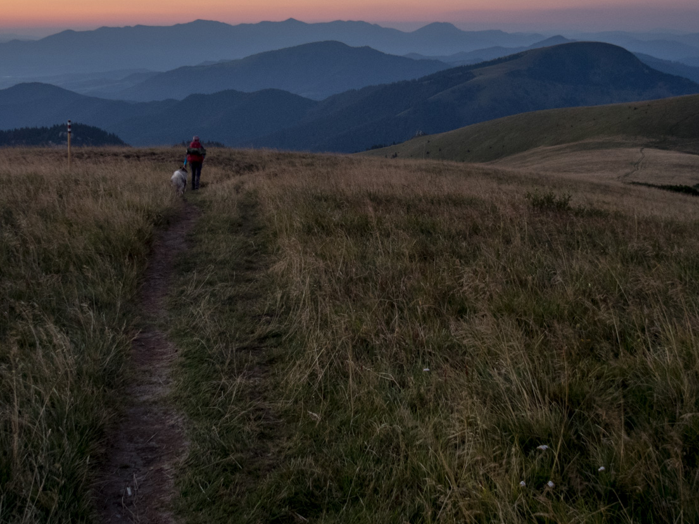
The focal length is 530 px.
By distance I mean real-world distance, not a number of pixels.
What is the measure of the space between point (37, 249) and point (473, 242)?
6265 millimetres

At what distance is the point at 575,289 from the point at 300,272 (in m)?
3.22

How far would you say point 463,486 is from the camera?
306 cm

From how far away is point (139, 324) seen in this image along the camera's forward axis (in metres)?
6.00

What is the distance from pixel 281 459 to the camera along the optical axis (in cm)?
374

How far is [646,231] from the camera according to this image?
9035 millimetres

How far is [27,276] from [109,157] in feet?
64.0

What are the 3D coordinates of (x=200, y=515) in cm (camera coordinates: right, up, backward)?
(-90, -152, -329)

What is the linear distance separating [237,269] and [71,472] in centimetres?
462

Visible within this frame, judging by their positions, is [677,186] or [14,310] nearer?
[14,310]

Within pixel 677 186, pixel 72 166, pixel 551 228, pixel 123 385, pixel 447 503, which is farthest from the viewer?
pixel 677 186

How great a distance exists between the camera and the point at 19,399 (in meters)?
4.03

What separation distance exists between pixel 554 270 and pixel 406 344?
100 inches

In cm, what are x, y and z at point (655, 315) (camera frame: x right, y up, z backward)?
(275, -47, -477)

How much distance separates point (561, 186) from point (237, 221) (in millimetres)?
20617

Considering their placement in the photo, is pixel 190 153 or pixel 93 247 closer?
pixel 93 247

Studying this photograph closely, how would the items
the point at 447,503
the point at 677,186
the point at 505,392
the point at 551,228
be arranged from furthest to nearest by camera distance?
the point at 677,186 → the point at 551,228 → the point at 505,392 → the point at 447,503

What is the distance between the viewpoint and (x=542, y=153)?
226 ft

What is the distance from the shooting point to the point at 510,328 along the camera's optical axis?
4.67 meters

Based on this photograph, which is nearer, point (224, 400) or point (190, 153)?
point (224, 400)

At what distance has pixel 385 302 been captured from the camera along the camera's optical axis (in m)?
5.71

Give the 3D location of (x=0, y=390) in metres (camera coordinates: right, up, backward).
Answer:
(-2.68, -0.98, -4.13)

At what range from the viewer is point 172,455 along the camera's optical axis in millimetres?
3885
